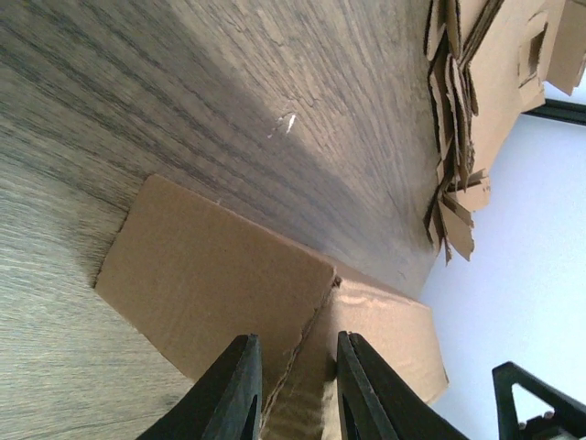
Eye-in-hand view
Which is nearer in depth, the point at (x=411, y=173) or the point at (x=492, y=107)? the point at (x=411, y=173)
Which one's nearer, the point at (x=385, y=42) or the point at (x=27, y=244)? the point at (x=27, y=244)
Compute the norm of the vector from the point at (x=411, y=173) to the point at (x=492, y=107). 226 millimetres
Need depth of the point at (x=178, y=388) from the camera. 209 millimetres
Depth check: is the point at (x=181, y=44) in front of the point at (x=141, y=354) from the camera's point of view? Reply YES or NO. YES
